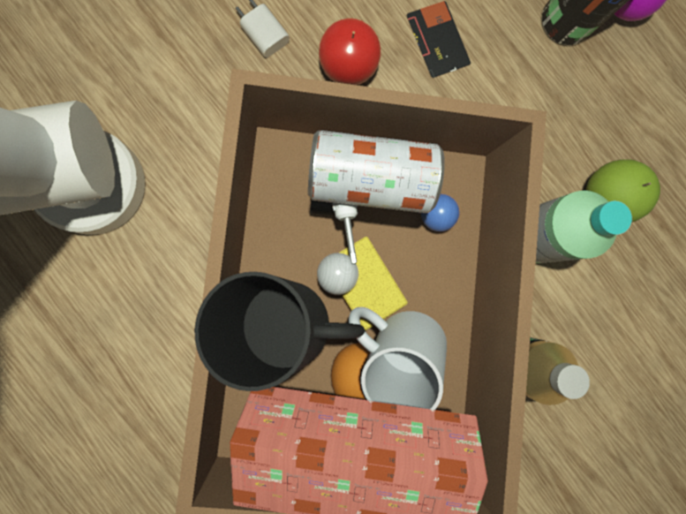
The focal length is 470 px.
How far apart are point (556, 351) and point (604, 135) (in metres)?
0.298

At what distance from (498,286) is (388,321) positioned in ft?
0.400

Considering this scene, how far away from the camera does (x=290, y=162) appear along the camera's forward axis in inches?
21.35

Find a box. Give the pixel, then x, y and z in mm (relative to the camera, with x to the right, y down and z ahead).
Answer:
(355,458), at (9, 151, 350)

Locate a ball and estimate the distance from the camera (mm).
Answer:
[442, 215], 510 mm

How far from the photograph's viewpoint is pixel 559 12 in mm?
542

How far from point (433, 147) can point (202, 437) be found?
13.19 inches

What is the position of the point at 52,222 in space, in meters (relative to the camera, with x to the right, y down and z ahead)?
(-0.303, -0.036, 0.487)

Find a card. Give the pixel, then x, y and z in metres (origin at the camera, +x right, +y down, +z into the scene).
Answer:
(438,39), at (0.116, -0.266, 0.568)

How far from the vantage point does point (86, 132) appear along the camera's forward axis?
41.3cm

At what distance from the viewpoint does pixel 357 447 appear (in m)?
0.360

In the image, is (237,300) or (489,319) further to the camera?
(489,319)

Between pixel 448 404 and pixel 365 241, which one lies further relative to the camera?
pixel 448 404

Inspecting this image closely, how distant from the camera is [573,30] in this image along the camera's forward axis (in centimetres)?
54.7

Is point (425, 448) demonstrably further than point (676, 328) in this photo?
No

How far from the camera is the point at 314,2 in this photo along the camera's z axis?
55.9 cm

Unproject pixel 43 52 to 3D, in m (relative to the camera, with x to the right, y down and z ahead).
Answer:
(-0.341, -0.233, 0.530)

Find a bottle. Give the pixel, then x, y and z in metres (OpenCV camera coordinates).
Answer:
(579, 226), at (0.223, -0.029, 0.439)

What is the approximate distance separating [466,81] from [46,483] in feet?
2.164

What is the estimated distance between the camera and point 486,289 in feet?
1.694

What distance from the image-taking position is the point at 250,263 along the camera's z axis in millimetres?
531
